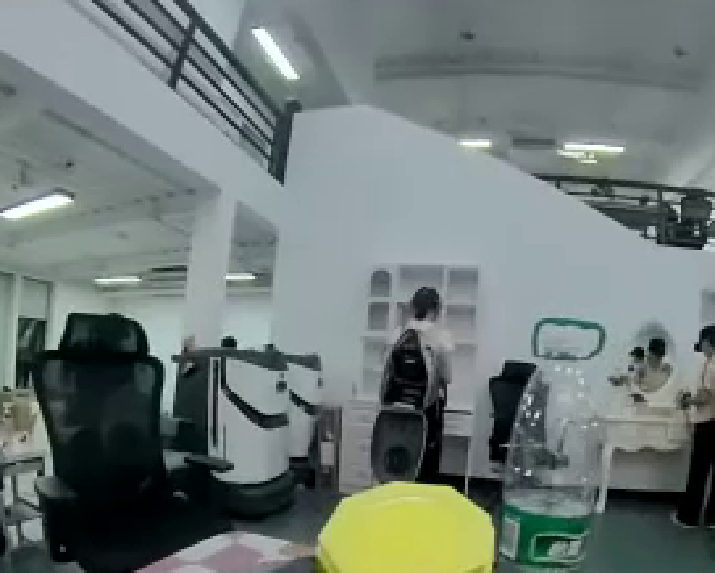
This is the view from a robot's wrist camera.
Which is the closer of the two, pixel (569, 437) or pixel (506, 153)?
Pixel (569, 437)
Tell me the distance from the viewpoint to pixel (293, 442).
Roughly 2.86 m
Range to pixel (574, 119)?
Roughly 6.68 m
